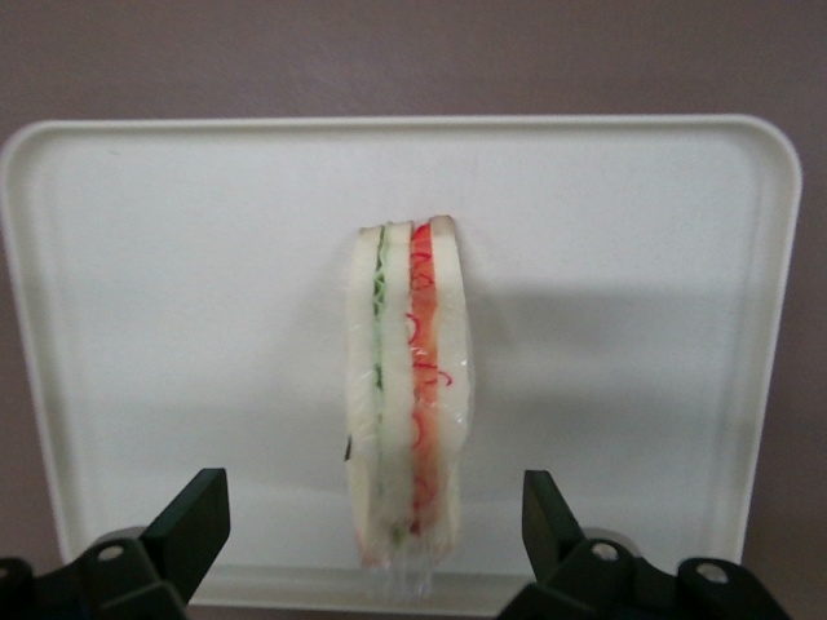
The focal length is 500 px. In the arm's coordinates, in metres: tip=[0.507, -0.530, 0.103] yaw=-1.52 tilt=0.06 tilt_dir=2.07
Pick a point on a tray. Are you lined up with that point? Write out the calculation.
Tray: at (157, 284)
Spot straight below the gripper: (387, 445)
Error right in the picture ≈ -0.128 m
Error up in the picture ≈ 0.051 m
Picture right, in the arm's axes = (cos(yaw), sin(yaw)) = (cos(-1.52), sin(-1.52)) = (0.051, -0.999)
Picture up, in the arm's axes = (-sin(yaw), cos(yaw)) = (0.999, 0.051)
Move = error right * picture right + error up * picture up = -0.128 * (0.051, -0.999) + 0.051 * (0.999, 0.051) = (0.044, 0.130) m
Goal = tip + move = (0.507, -0.530) + (0.044, 0.130) = (0.551, -0.400) m
Length of the move = sqrt(0.044^2 + 0.130^2) = 0.137 m
Lined up (within 0.02 m)? 0.137 >= 0.02, so no
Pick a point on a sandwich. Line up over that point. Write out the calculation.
Sandwich: at (410, 402)
Spot straight below the gripper: (387, 445)
Error right in the picture ≈ 0.009 m
Error up in the picture ≈ 0.017 m
Picture right, in the arm's axes = (cos(yaw), sin(yaw)) = (cos(-1.52), sin(-1.52)) = (0.051, -0.999)
Picture up, in the arm's axes = (-sin(yaw), cos(yaw)) = (0.999, 0.051)
Move = error right * picture right + error up * picture up = 0.009 * (0.051, -0.999) + 0.017 * (0.999, 0.051) = (0.017, -0.008) m
Goal = tip + move = (0.507, -0.530) + (0.017, -0.008) = (0.524, -0.538) m
Length of the move = sqrt(0.017^2 + (-0.008)^2) = 0.019 m
Already lined up (within 0.02 m)? 0.019 < 0.02, so yes
